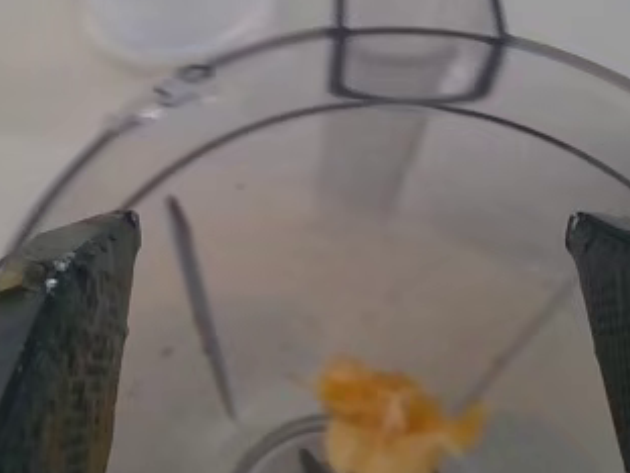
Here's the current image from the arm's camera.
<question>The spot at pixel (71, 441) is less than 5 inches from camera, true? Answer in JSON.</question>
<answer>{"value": true}</answer>
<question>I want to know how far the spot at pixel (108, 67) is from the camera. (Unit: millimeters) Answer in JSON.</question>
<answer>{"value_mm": 333}</answer>
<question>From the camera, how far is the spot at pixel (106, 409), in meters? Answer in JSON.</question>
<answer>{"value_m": 0.087}</answer>
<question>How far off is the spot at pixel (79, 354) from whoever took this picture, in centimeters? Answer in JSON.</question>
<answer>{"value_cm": 7.6}</answer>
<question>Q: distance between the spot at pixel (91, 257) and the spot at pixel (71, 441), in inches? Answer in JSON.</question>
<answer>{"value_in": 0.7}</answer>
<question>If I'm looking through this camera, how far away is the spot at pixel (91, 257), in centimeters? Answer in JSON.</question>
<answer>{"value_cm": 8.1}</answer>
